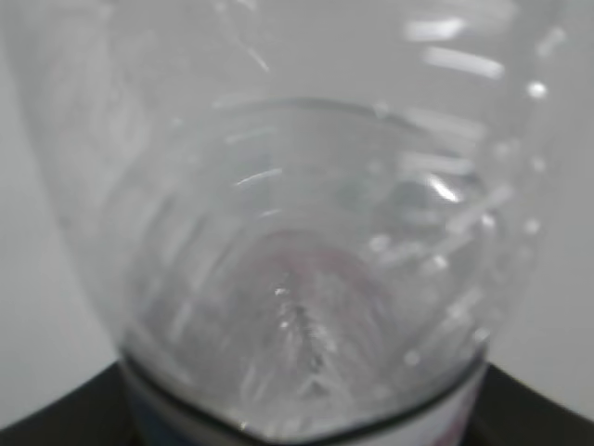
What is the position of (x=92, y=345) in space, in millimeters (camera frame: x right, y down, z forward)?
(-140, 94, 312)

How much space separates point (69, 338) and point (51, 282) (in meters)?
0.04

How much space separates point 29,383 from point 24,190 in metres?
0.12

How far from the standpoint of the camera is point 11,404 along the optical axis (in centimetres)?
24.9

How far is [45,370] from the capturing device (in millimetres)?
275

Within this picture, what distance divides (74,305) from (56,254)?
0.04m

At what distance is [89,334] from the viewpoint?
313 mm

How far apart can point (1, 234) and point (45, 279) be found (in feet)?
0.12

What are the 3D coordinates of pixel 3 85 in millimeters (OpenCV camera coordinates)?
(-200, -81, 310)

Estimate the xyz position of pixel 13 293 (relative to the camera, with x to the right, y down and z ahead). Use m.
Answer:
(-0.172, 0.052, 0.276)

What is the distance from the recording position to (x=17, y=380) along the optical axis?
258 mm

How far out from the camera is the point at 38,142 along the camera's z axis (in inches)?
12.14

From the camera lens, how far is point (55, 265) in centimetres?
30.9

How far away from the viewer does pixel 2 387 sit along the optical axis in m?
0.25

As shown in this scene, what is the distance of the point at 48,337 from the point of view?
11.23 inches

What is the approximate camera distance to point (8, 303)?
27.0 centimetres
